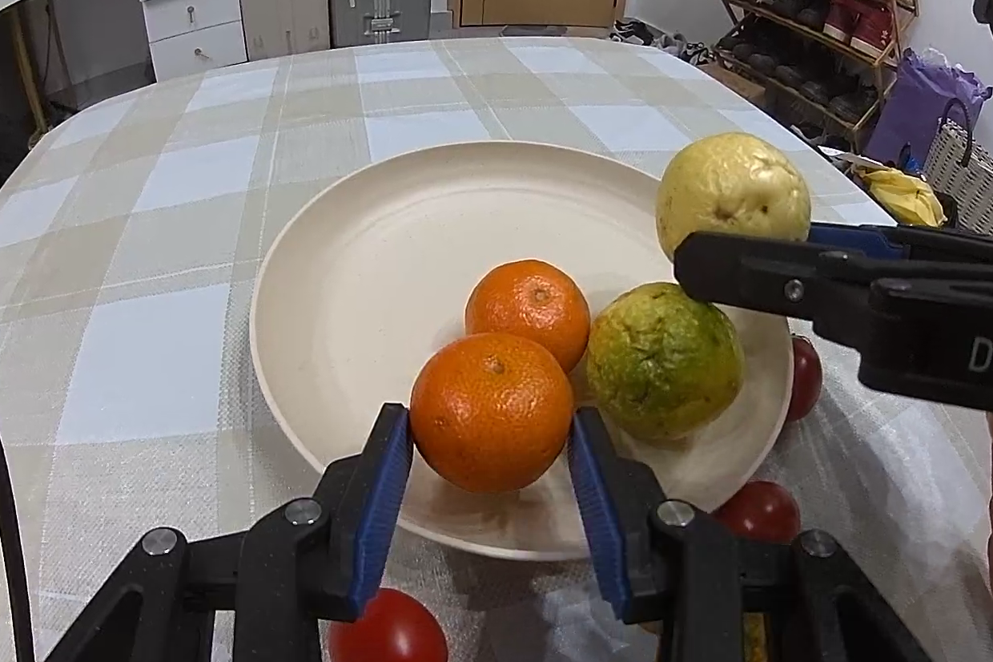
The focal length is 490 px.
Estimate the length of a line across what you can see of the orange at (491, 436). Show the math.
True size ≈ 4.4 cm
Endpoints: (491, 333), (491, 492)
Size in the image = 492 - 333 = 159 px
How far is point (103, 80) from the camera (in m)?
1.81
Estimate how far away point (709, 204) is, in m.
0.13
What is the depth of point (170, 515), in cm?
15.2
